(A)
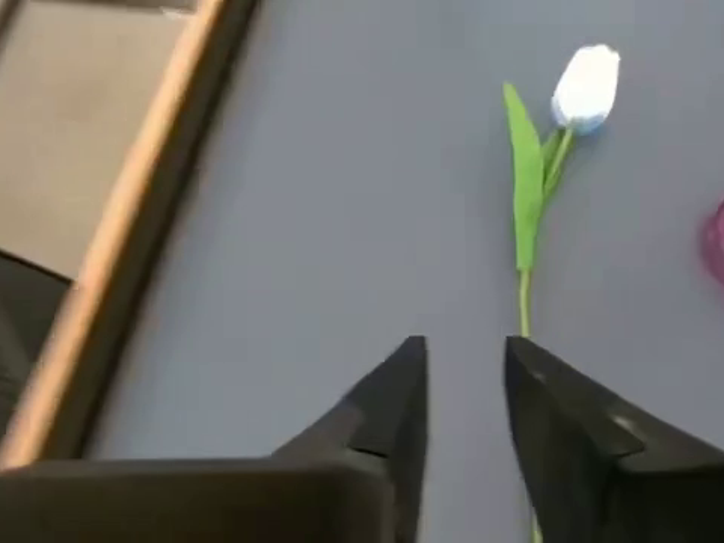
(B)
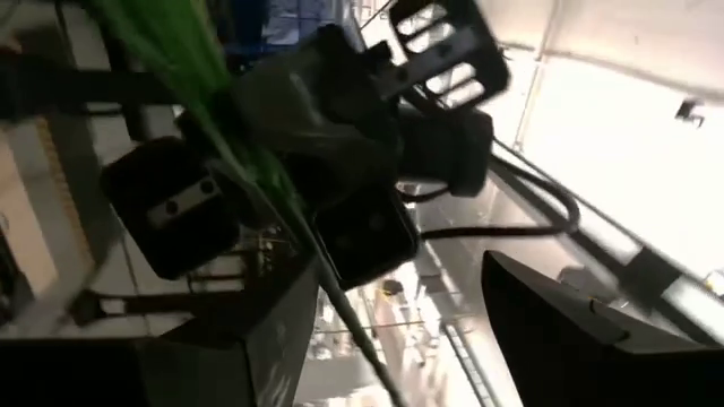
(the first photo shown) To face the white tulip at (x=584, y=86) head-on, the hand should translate 91 millimetres to the right and 63 millimetres up.
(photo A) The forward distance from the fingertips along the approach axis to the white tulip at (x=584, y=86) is 230 millimetres.
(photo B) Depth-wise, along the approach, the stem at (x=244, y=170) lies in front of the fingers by 6 millimetres.
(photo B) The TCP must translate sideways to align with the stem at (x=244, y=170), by 46 millimetres to the left.
